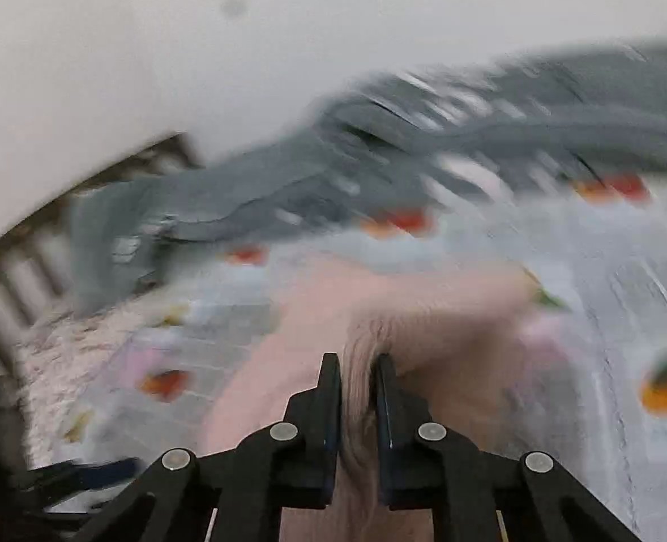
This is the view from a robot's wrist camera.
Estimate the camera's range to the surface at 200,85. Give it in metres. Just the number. 1.003
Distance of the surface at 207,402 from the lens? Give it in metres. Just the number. 0.299
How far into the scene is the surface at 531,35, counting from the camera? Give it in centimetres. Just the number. 50.7
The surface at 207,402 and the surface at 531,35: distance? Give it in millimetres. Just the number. 823
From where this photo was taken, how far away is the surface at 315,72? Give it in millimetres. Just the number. 815
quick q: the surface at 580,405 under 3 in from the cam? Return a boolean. False
